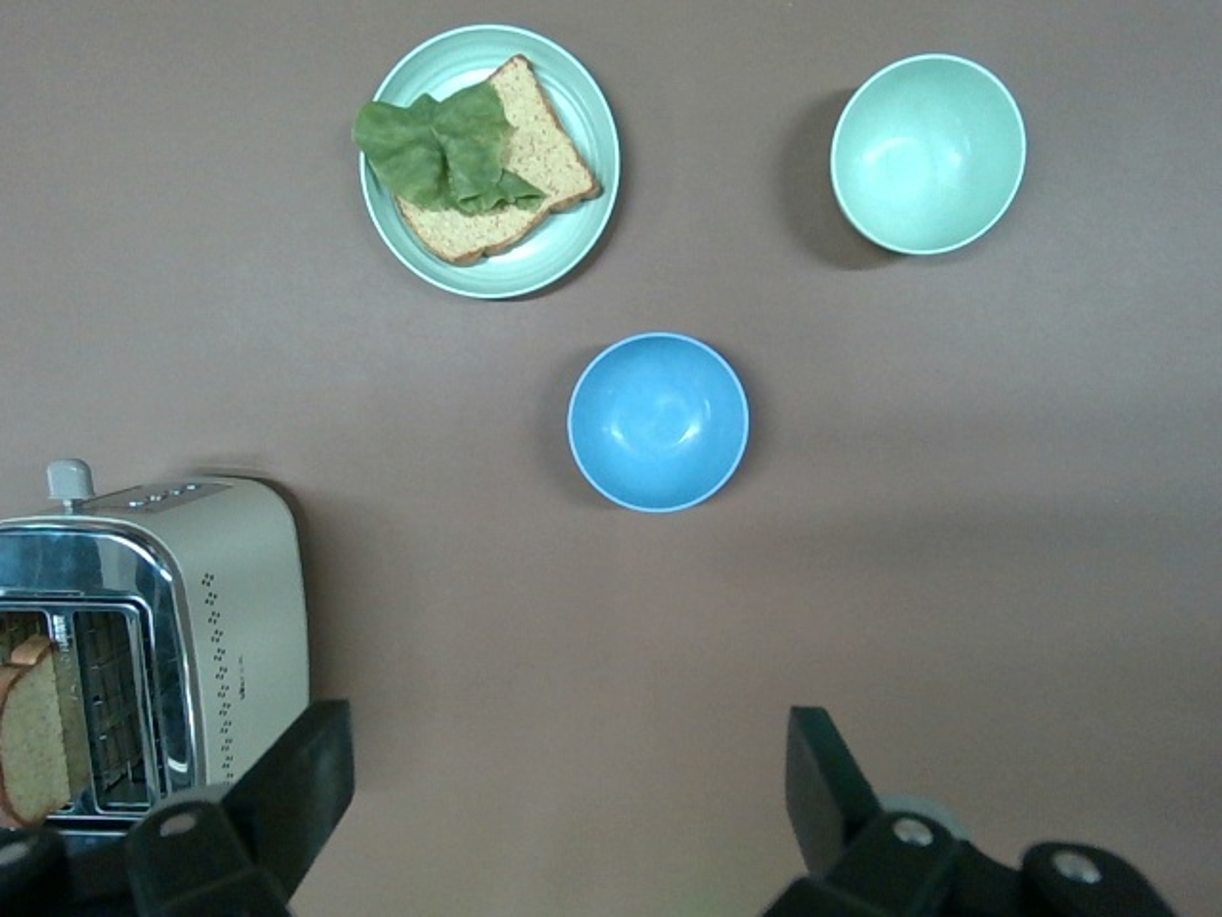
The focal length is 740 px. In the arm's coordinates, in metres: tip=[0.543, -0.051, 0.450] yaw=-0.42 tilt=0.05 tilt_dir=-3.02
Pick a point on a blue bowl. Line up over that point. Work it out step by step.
Blue bowl: pixel (659, 402)
Spot straight below the gripper: (629, 483)
Offset right in the picture ~ 0.024 m
Offset up in the picture ~ 0.063 m
Picture right, in the arm's axes = (cos(yaw), sin(yaw)) = (cos(-0.42), sin(-0.42)) = (0.913, -0.408)
Picture up, in the arm's axes = (-sin(yaw), cos(yaw)) = (0.408, 0.913)
Move = offset right * picture right + offset up * picture up = 0.024 * (0.913, -0.408) + 0.063 * (0.408, 0.913) = (0.048, 0.048) m
Target = tip + move = (0.543, -0.051) + (0.048, 0.048) = (0.591, -0.003) m
Length of the move = sqrt(0.048**2 + 0.048**2) = 0.068 m
Lined up to begin with (within 0.02 m)? 0.068 >= 0.02, so no
